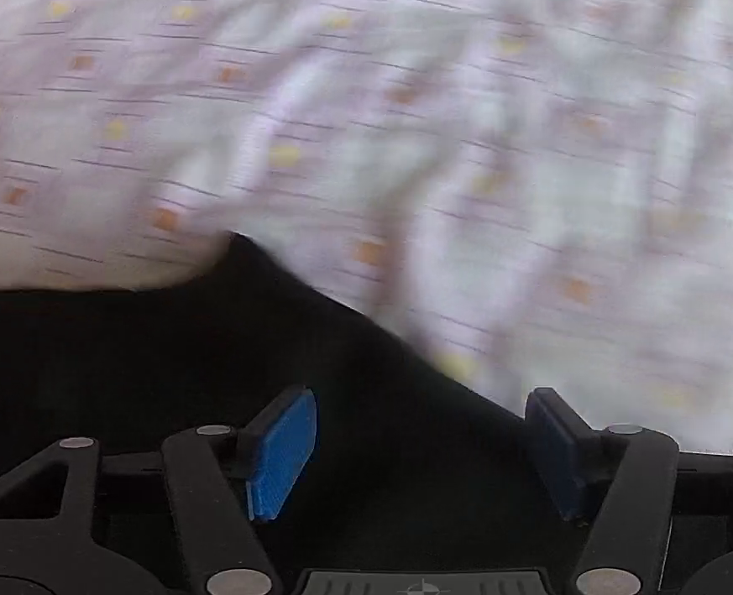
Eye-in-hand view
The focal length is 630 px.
Q: The spot at (66,563) or the spot at (613,284): which one is nearer the camera? Format: JSON
A: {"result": "spot at (66,563)"}
Q: Please estimate how far the spot at (421,357) lies from the spot at (66,563). Give it in centimeters. Format: JSON
A: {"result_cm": 17.3}
Q: Determine whether the raised peak at (252,254) is located at a distance greater than 10 cm from the camera. Format: JSON
A: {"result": true}
Q: Checking: how far is the spot at (409,585) from my camera right now? Give it in centimeters. Format: JSON
A: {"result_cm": 6.4}
Q: What's the camera depth reading for the spot at (628,214)? Give it in centimeters. Format: JSON
A: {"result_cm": 24.7}
Q: Distance of the spot at (264,373) from the lens? Give it in centimeters. Format: JSON
A: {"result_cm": 21.9}
